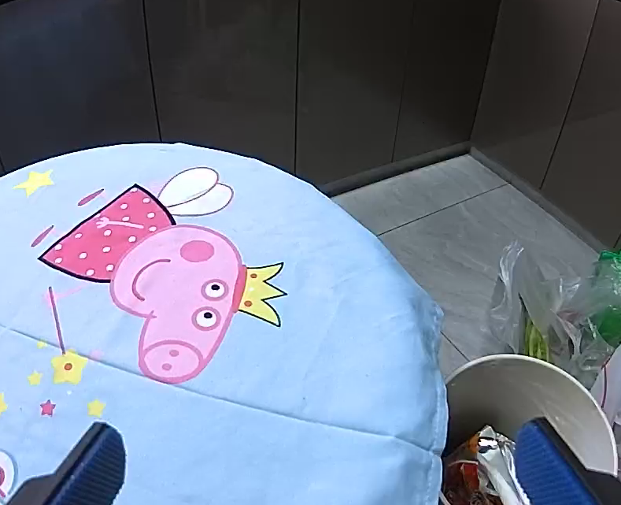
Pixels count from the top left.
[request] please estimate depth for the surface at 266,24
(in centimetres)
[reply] 94.9
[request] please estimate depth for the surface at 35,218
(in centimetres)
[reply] 43.0
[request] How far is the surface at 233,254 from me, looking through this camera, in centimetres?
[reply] 39.7
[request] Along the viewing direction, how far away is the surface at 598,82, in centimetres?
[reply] 107.2
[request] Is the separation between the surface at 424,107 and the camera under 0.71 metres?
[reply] No.
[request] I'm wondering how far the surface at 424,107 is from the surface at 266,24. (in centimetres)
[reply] 60.2
